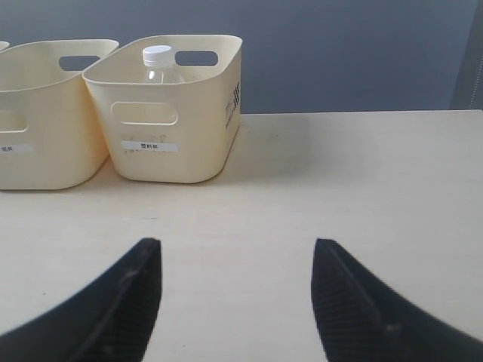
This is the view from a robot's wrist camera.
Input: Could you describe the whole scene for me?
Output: Cream-coloured bins with cut-out handles and small white labels stand on a pale tabletop at the upper left, and one of them has a white-capped bottle poking out. The rest of the table is mostly bare, with a dark bluish-grey surface behind it. Two blurry dark gripper fingers reach in from the bottom of the view.
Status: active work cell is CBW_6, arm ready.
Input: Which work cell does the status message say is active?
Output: The active work cell is CBW_6.
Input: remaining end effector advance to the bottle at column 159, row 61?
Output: 15.5 inches.
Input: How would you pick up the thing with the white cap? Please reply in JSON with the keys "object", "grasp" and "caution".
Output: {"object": "white-capped bottle", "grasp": "reach in from above and close the fingers around the cap or neck", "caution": "lift straight up so it clears the rim of the bin"}
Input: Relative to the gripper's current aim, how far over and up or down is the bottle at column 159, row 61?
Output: Left: 3.9 inches and up: 1.2 inches.
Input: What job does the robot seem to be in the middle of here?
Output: It seems to be sorting items into bins or taking them out, though the gripper isn't holding anything right now.
